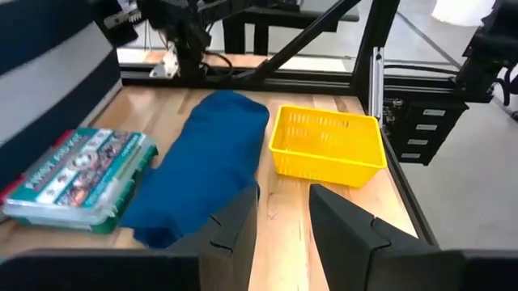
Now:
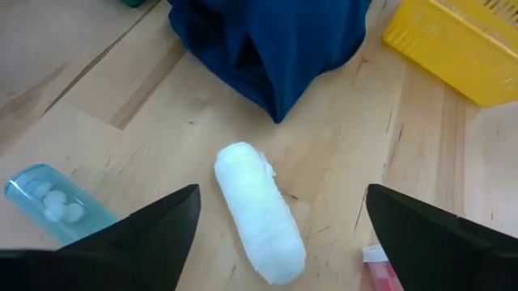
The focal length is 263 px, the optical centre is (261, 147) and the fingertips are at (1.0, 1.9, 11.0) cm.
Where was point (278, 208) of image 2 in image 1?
out of view
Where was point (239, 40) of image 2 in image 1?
[179, 234]
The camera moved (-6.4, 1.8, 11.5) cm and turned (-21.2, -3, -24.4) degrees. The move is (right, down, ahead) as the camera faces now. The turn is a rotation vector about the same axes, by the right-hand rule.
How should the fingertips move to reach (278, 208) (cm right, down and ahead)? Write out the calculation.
Same point in image 1: out of view, so can't triangulate
Depth by eye ≈ 14.4 cm
Right of the camera = (x - centre x) * depth / focal length = (278 - 261) * 14.4 / 263 = 0.9 cm
Down from the camera = (y - centre y) * depth / focal length = (208 - 147) * 14.4 / 263 = 3.3 cm
Offset = (right, down, depth) - fingertips = (0.9, 3.3, 14.4) - (1.0, 1.9, 11.0) = (-0.1, 1.4, 3.4) cm
Would the fingertips close on that exact spot? no
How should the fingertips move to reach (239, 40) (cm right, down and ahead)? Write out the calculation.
Same point in image 1: (179, 234)
Lens distortion: small
Corrected for the turn = (179, 234) rotated by (21.2, 3, 24.4) degrees = (188, 99)
Shift in y = 99 - 40 = 59 px
Pixels from centre = 99 - 147 = -48 px
Depth = (focal length * move down - pixels from centre * move ahead) / shift = (263 * 1.8 - (-48) * 11.5) / 59 = (473.4 - (-552)) / 59 = 1025.4 / 59 = 17.4 cm
Right of the camera = (x - centre x) * depth / focal length = (239 - 261) * 17.4 / 263 = -1.5 cm
Down from the camera = (y - centre y) * depth / focal length = (40 - 147) * 17.4 / 263 = -7.1 cm
Offset = (right, down, depth) - fingertips = (-1.5, -7.1, 17.4) - (1.0, 1.9, 11.0) = (-2.5, -9.0, 6.4) cm
Would the fingertips close on that exact spot? no
